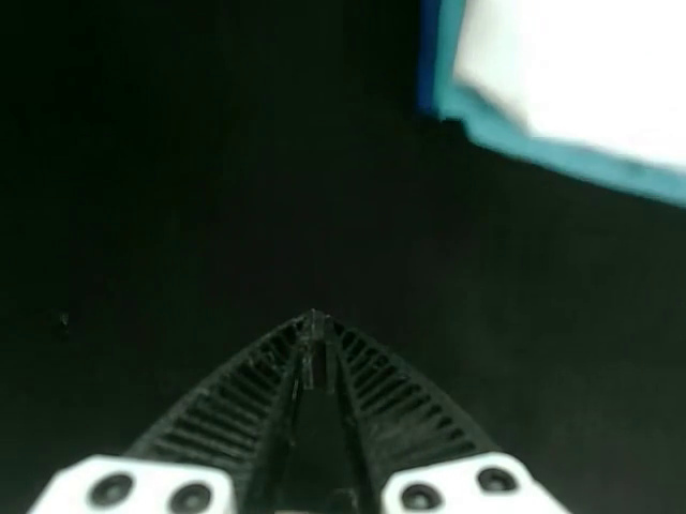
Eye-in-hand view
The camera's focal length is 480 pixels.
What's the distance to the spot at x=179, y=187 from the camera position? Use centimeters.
Its depth is about 25.4 centimeters.

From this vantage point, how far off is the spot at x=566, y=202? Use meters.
Somewhere near 0.256 meters.

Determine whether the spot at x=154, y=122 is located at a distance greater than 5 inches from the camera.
Yes

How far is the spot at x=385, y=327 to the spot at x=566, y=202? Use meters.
Somewhere around 0.116 meters.

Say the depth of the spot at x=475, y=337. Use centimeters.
Approximately 25.7 centimeters.

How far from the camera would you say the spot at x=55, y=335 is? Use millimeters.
That's 255 millimeters.

